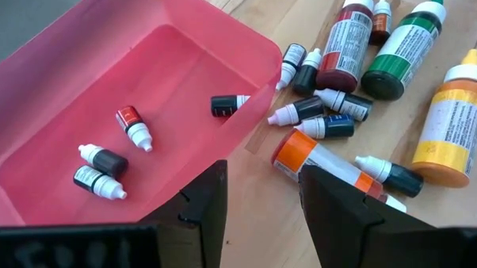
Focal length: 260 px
Cropping away the lower part of the picture bit by bit, which of the large orange bottle near (442,162) or the red bottle near (338,76) is the last to remain?
the red bottle
Viewed from the camera, which direction does the large orange bottle near (442,162) move if it trades places with the red bottle near (338,76): right or left?
left
A mislabeled point sits on the large orange bottle near (442,162) although it was supposed to mark the red bottle near (338,76). Is the mistake an offset to the right or left?
right
